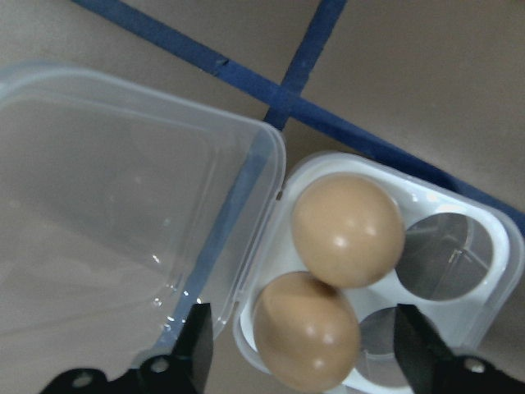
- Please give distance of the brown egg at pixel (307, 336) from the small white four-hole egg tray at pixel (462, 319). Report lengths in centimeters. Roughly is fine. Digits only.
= 7
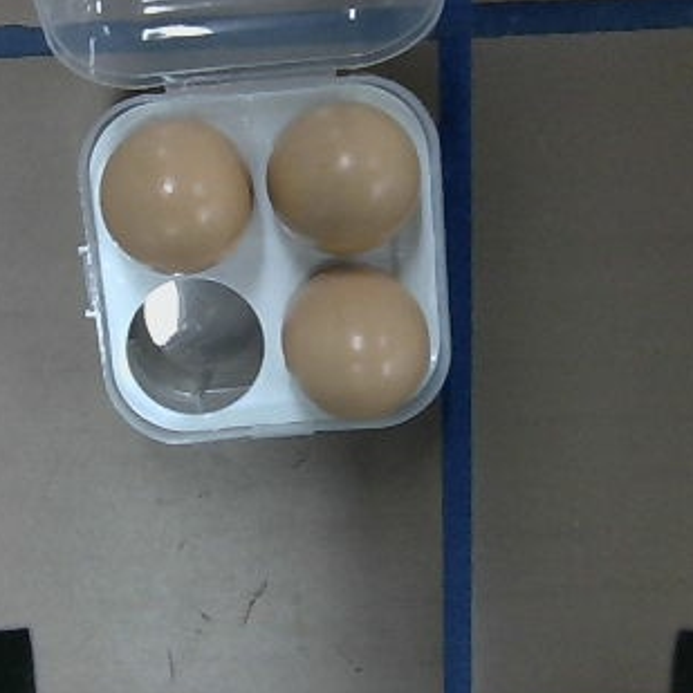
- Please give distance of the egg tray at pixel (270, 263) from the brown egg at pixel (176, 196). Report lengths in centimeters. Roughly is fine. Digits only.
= 4
